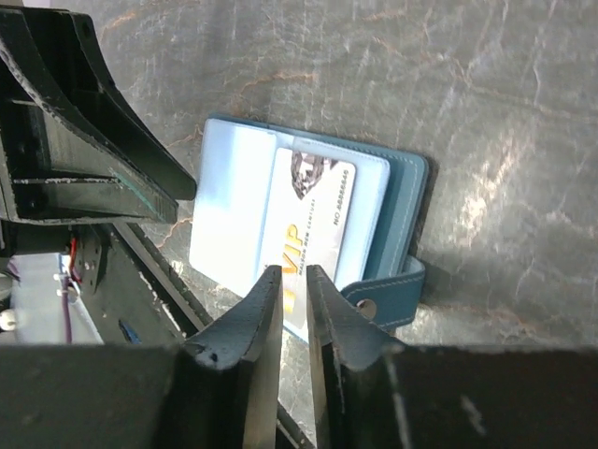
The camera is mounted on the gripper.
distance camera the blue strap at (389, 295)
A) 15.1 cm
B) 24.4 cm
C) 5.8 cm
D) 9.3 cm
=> A
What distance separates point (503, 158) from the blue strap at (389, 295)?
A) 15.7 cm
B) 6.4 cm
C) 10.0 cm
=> B
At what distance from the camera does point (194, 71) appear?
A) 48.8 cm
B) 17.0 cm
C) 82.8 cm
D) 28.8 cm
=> D
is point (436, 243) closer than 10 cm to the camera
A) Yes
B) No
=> B
